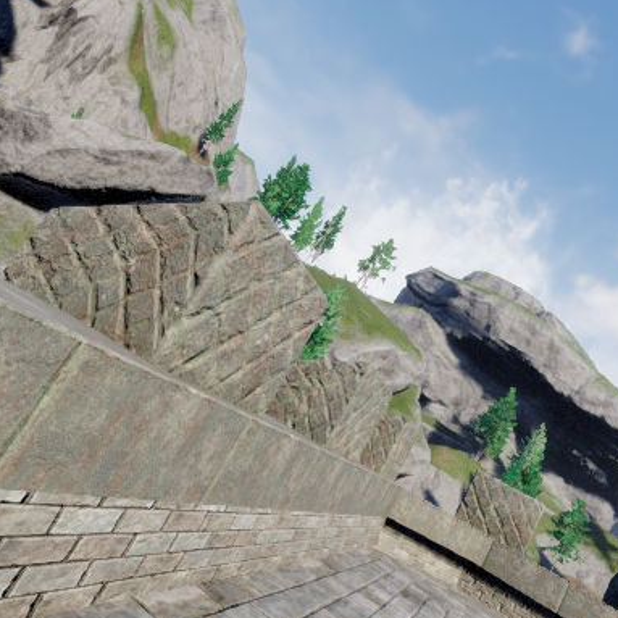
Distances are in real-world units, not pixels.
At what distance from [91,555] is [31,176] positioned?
39991 millimetres

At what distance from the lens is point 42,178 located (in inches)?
1465

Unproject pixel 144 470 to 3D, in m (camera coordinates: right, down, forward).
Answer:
(-0.70, 0.71, 2.31)

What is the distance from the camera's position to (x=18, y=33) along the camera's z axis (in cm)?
5353

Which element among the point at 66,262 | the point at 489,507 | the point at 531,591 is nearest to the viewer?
the point at 66,262

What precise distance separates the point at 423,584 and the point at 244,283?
6403 mm

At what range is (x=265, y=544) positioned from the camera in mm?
3984

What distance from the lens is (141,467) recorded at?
7.50ft

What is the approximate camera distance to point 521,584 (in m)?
8.43

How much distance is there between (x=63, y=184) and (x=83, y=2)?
99.6 ft

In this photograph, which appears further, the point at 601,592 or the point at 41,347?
the point at 601,592

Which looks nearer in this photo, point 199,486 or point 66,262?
point 199,486

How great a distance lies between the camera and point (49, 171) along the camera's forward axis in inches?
1465

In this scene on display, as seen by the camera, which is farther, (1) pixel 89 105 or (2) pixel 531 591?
(1) pixel 89 105

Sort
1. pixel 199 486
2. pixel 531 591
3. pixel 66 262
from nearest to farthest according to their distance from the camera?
pixel 199 486, pixel 66 262, pixel 531 591

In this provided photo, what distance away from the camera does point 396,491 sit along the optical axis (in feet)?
25.7

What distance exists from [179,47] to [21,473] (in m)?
78.9

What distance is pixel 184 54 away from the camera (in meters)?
72.1

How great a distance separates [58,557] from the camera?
2100mm

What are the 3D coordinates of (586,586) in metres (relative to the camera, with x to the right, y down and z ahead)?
(37.82, 37.73, 65.89)

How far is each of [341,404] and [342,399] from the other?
0.17 ft

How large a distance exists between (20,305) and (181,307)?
3.24 ft

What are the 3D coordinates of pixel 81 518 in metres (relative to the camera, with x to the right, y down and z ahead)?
(-0.89, 0.84, 2.12)
